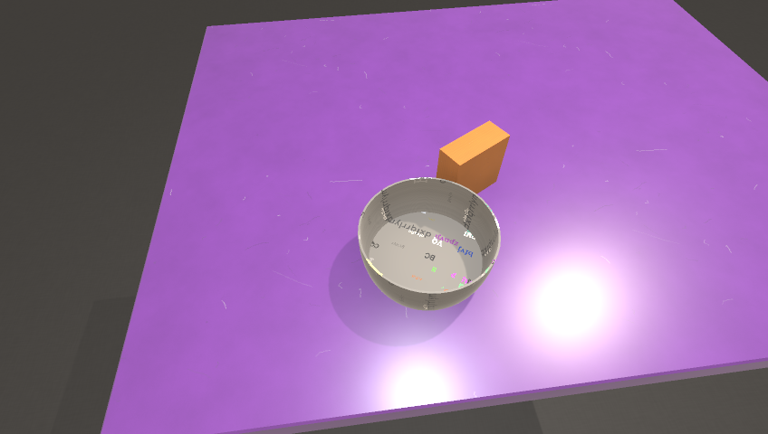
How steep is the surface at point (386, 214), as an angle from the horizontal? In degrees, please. 77 deg
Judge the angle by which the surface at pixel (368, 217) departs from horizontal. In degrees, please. 86 deg
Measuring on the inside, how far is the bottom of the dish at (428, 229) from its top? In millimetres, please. 45 millimetres
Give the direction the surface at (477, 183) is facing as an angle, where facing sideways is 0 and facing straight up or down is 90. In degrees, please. 0 deg
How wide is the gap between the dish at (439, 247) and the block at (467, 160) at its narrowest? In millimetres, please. 5 millimetres
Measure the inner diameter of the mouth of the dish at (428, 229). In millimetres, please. 123 millimetres
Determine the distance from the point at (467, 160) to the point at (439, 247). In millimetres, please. 89 millimetres
